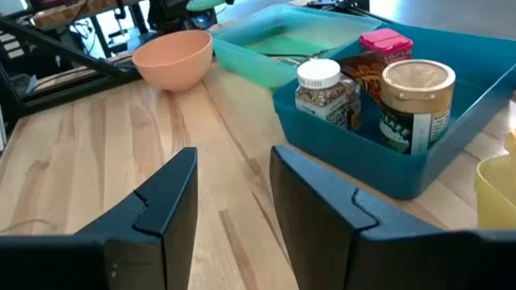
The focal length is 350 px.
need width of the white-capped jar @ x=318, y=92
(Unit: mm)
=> Around 51 mm, I'd say.
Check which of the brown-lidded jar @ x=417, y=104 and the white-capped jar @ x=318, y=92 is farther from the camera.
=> The white-capped jar is farther.
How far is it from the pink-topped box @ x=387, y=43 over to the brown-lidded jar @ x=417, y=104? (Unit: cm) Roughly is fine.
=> Roughly 16 cm in a straight line.
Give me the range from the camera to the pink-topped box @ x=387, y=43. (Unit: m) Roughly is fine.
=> 0.43 m, roughly.
